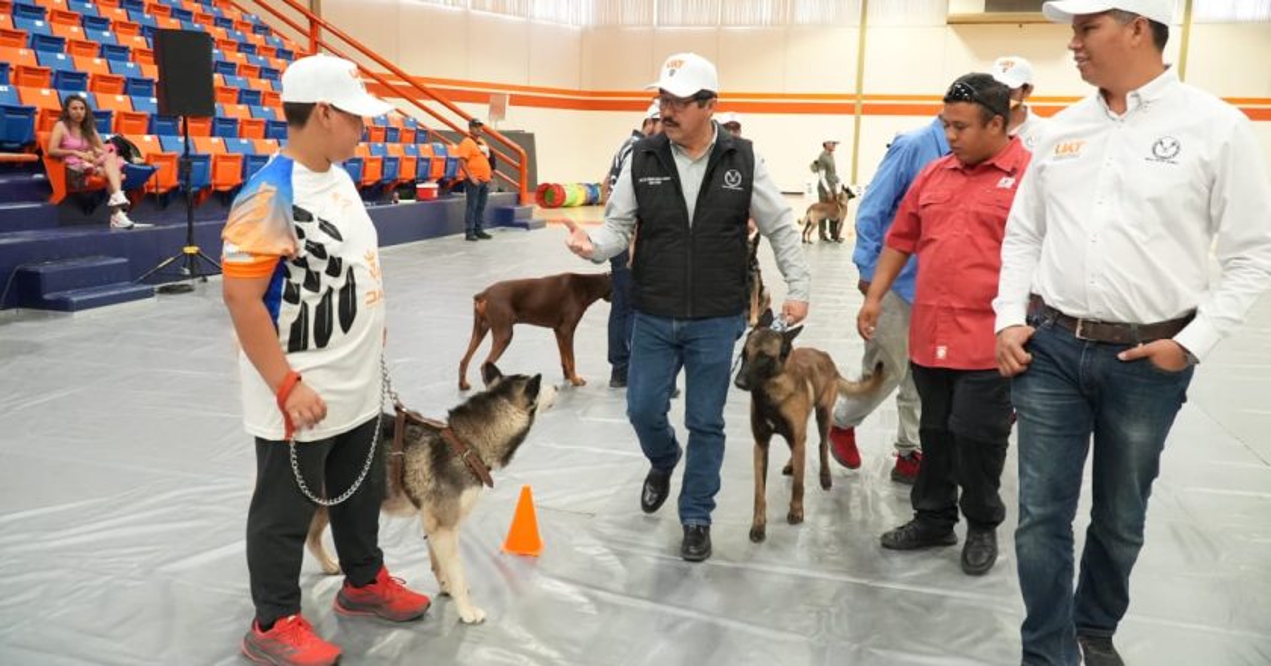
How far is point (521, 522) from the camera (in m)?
3.646
